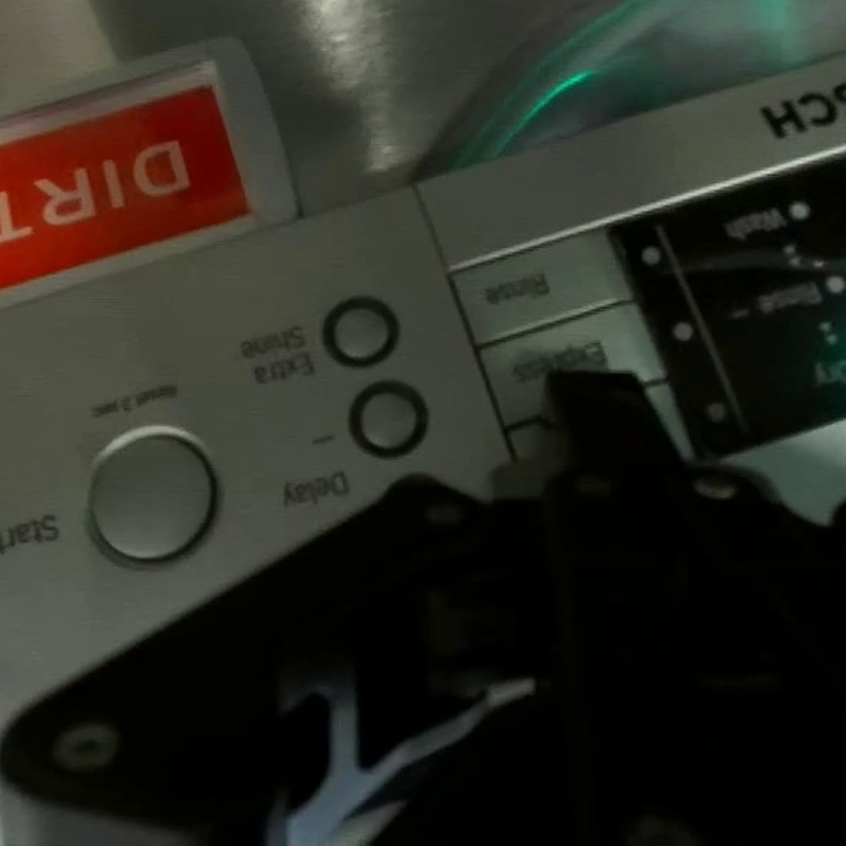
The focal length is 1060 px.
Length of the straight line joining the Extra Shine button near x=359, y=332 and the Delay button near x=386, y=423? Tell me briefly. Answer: Just about 0.7 inches.
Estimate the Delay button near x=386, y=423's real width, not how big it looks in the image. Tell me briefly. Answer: Somewhere near 0.5 inches.
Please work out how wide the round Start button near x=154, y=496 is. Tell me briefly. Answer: About 0.9 inches, judging by the image.
